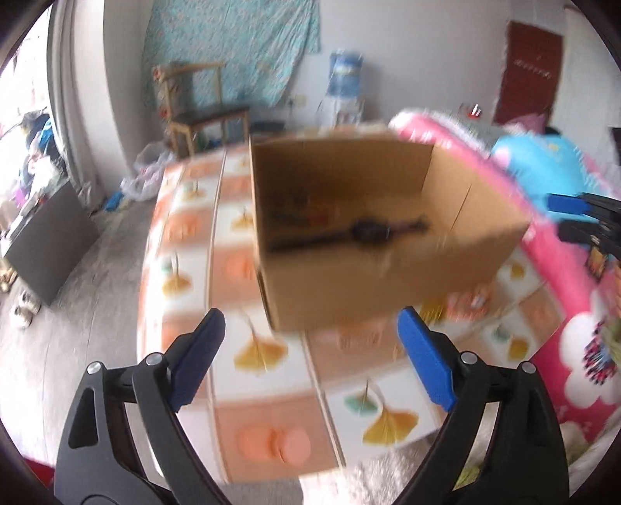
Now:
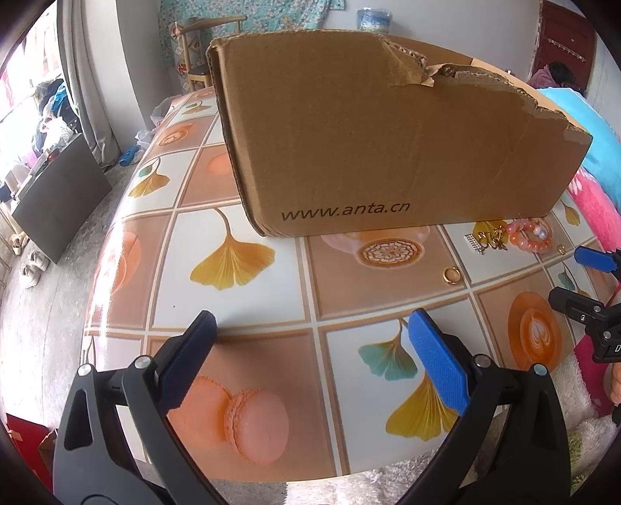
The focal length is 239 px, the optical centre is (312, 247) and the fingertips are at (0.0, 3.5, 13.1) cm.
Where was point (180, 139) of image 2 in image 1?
[190, 236]
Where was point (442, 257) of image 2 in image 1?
[393, 340]
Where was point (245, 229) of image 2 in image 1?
[265, 329]
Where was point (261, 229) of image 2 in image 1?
[277, 330]
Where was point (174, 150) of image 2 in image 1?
[188, 248]
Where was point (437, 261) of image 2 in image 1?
[389, 343]
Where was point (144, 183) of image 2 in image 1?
[172, 282]
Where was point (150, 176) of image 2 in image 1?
[174, 275]
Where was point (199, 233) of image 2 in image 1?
[231, 332]
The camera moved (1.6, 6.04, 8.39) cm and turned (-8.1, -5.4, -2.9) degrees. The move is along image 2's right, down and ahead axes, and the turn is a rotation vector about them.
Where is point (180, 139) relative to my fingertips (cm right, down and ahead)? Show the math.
Same point in image 1: (190, 236)
Lens distortion: too large to triangulate
Estimated depth ≈ 24.0 cm
Right of the camera ≈ -16.3 cm
Down from the camera ≈ -13.3 cm
From the fingertips = (right, down, depth) - fingertips = (-16.3, -13.3, 24.0) - (0.0, 3.5, 13.1) = (-16.3, -16.8, 10.9) cm
Would closing now pinch that exact spot? no
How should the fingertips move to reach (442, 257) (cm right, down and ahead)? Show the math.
Same point in image 1: (393, 340)
Lens distortion: too large to triangulate
Estimated depth ≈ 14.0 cm
Right of the camera ≈ 8.6 cm
Down from the camera ≈ 0.7 cm
From the fingertips = (right, down, depth) - fingertips = (8.6, 0.7, 14.0) - (0.0, 3.5, 13.1) = (8.6, -2.8, 0.9) cm
Would closing now pinch that exact spot? no
